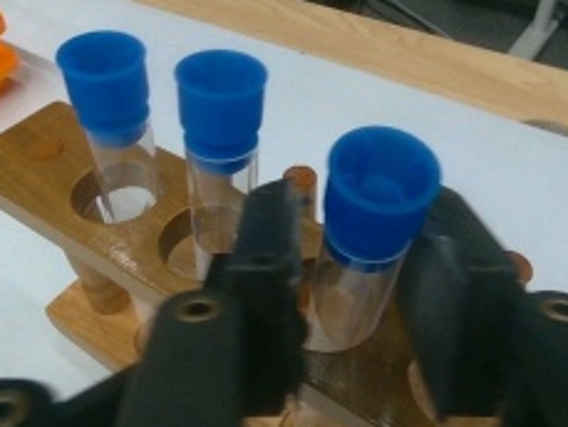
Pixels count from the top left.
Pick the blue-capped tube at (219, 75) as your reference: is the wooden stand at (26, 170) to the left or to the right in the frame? Left
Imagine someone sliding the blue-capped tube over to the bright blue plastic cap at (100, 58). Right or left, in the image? Left
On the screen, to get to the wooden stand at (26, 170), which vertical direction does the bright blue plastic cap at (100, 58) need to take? Down
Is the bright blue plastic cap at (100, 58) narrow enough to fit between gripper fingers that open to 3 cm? Yes
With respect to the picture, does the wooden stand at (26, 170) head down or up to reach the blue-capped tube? Up
